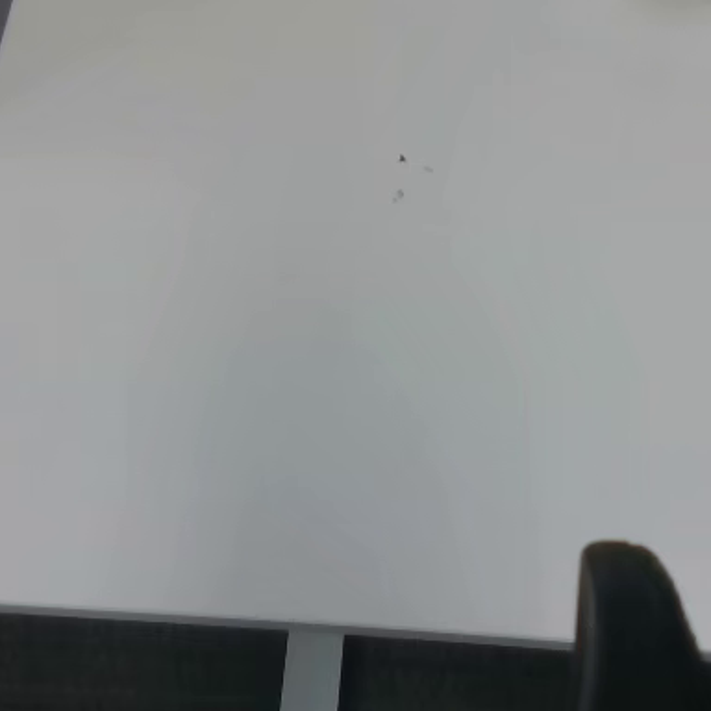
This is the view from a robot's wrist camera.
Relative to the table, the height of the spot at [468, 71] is 0.0 cm.
